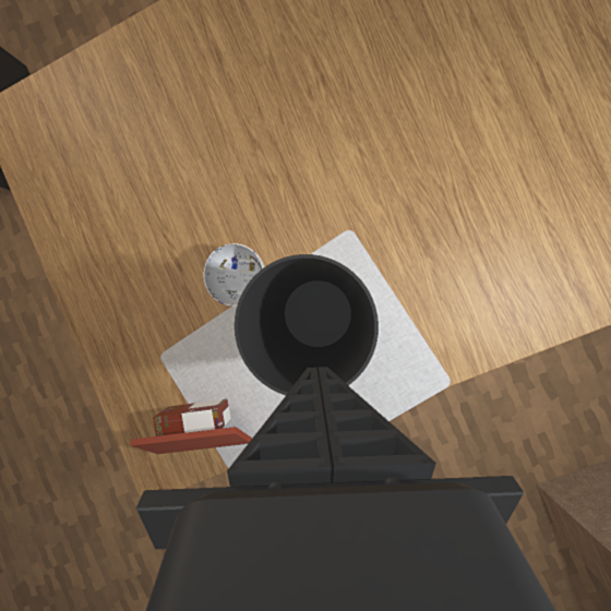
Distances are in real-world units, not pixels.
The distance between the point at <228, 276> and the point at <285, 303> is 11 centimetres.
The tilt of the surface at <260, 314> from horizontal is 88 deg.
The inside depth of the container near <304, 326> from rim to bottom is 21 centimetres.
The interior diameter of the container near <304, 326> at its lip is 13 centimetres.
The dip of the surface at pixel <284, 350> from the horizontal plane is 88 deg.
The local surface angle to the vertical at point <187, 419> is 89 deg.
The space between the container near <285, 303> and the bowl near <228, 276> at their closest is 3 centimetres.
